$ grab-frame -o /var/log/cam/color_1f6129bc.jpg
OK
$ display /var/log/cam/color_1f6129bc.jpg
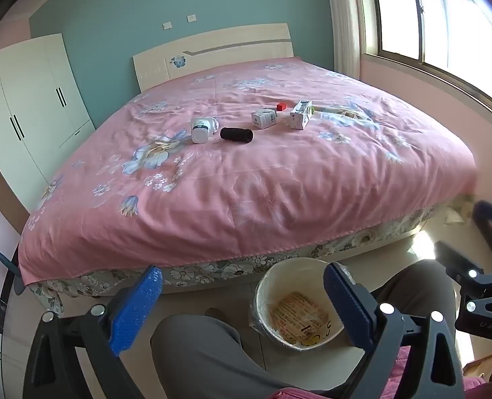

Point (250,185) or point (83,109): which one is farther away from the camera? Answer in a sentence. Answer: Of the pair point (250,185) and point (83,109), the one farther out is point (83,109).
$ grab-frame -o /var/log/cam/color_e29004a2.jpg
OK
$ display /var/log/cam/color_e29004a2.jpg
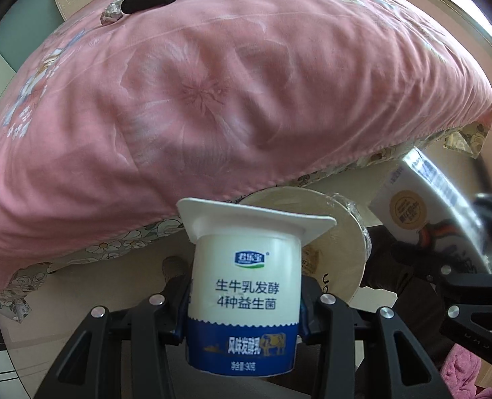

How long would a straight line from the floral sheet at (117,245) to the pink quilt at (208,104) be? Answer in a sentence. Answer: The estimated distance from the pink quilt at (208,104) to the floral sheet at (117,245) is 279 millimetres.
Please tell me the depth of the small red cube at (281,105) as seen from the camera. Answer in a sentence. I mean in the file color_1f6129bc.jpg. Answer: The estimated depth of the small red cube at (281,105) from the camera is 648 millimetres.
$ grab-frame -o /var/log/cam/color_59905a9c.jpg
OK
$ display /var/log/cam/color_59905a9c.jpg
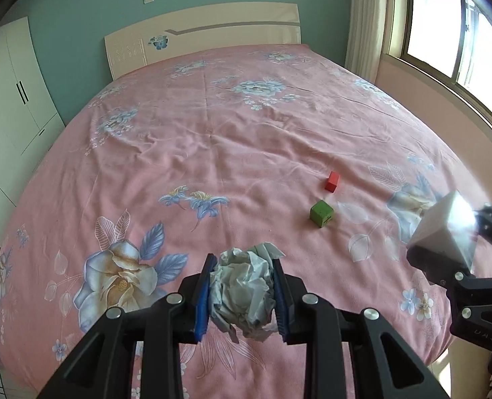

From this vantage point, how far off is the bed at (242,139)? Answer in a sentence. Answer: The distance between the lens and the bed at (242,139) is 502 millimetres.
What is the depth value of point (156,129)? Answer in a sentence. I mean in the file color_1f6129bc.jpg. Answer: Point (156,129) has a depth from the camera of 716 millimetres.
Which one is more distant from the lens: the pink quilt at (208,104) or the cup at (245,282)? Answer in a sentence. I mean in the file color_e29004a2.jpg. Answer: Out of the pink quilt at (208,104) and the cup at (245,282), the one further from the camera is the pink quilt.
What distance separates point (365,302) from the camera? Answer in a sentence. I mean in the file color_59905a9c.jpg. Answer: Seen from the camera, point (365,302) lies at a depth of 235 millimetres.
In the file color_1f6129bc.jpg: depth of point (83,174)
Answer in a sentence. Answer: In camera coordinates, point (83,174) has a depth of 585 millimetres.
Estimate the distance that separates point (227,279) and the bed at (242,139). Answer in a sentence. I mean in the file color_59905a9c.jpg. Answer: Measured in 3D, the distance from point (227,279) to the bed at (242,139) is 455 millimetres.
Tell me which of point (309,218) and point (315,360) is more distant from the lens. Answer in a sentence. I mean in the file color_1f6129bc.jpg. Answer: Of the two, point (309,218) and point (315,360), the farther is point (315,360).
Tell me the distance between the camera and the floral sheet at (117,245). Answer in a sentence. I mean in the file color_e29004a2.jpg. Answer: Relative to the camera, the floral sheet at (117,245) sits at a depth of 288 millimetres.
